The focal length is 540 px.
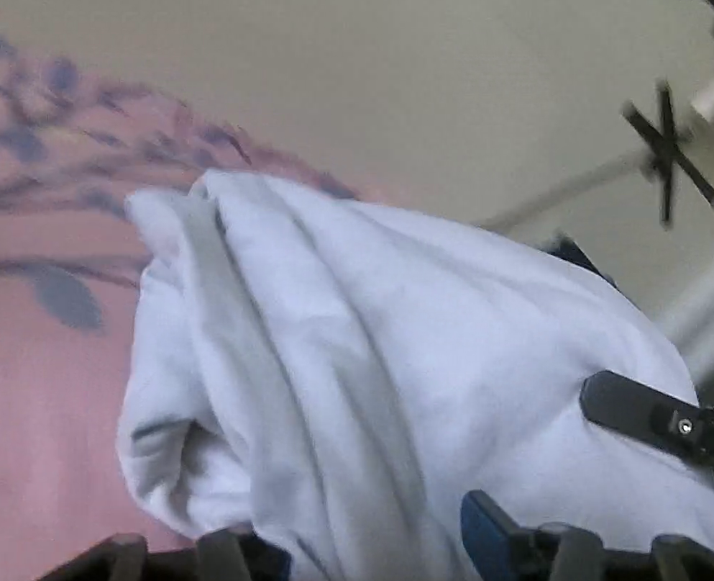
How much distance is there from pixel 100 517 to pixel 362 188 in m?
0.45

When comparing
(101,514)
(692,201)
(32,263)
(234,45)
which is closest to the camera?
(101,514)

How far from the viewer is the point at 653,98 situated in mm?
537

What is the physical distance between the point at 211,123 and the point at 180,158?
94mm

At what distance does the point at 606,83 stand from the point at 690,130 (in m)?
0.15

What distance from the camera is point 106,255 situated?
0.796 feet

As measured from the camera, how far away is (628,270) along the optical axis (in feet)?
2.27

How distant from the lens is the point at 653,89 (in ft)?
1.74

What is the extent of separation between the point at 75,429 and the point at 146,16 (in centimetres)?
39.3

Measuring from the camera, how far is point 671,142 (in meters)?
0.57

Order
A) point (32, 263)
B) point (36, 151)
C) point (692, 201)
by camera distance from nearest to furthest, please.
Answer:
1. point (32, 263)
2. point (36, 151)
3. point (692, 201)

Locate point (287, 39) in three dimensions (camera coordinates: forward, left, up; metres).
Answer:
(0.448, 0.064, 0.228)

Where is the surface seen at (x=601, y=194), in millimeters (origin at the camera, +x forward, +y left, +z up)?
(608, -293, 127)

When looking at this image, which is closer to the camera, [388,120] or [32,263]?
[32,263]

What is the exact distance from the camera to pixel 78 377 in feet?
0.57

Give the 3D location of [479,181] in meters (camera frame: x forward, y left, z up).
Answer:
(0.571, -0.131, 0.121)

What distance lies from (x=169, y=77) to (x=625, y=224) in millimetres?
564

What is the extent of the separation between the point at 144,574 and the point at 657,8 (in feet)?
2.12

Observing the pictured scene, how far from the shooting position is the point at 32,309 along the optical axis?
0.616ft

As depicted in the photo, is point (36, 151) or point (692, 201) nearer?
point (36, 151)

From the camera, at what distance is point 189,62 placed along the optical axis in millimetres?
442

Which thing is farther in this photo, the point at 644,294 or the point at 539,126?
the point at 644,294

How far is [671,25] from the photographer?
1.586 feet
